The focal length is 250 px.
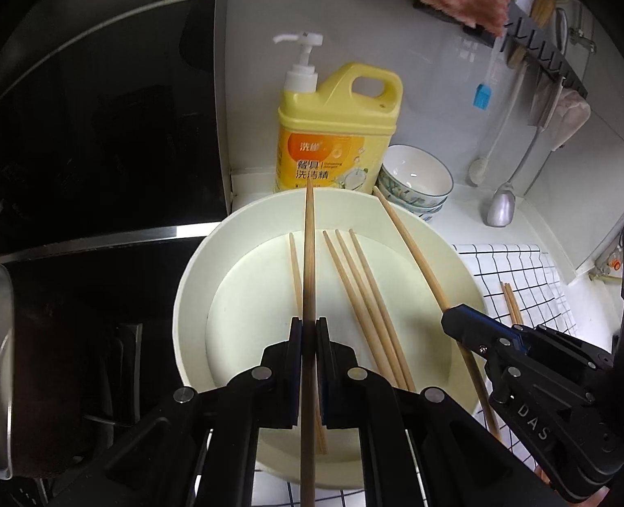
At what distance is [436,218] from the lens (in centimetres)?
41.5

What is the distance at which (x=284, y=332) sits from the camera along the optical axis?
8.94 inches

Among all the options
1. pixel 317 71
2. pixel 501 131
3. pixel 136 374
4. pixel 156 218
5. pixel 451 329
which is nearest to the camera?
pixel 451 329

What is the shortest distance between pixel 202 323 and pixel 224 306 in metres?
0.03

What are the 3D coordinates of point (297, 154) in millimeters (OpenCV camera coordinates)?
(-16, -109, 259)

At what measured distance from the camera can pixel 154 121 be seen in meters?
0.19

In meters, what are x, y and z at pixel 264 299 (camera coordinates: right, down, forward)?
(-0.048, 0.046, 0.245)

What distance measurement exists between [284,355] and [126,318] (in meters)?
0.25

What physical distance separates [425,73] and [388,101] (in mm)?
116

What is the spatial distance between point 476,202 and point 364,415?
0.57 metres

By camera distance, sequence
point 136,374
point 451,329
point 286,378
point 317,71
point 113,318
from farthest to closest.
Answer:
point 317,71
point 113,318
point 136,374
point 451,329
point 286,378

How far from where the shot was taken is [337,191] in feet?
0.92

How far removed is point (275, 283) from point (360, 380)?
195 millimetres

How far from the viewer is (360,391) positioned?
0.07 metres

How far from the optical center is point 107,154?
0.20 meters

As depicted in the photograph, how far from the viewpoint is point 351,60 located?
0.25 meters

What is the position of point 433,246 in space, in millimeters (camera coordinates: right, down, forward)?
(142, -9, 269)

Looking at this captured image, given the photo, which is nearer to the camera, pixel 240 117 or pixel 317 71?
pixel 317 71

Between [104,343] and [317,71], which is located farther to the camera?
[317,71]

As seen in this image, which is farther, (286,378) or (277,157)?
(277,157)

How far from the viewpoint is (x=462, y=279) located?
0.24 m

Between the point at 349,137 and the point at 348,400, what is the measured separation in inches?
10.03

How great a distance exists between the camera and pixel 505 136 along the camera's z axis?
1.157 ft
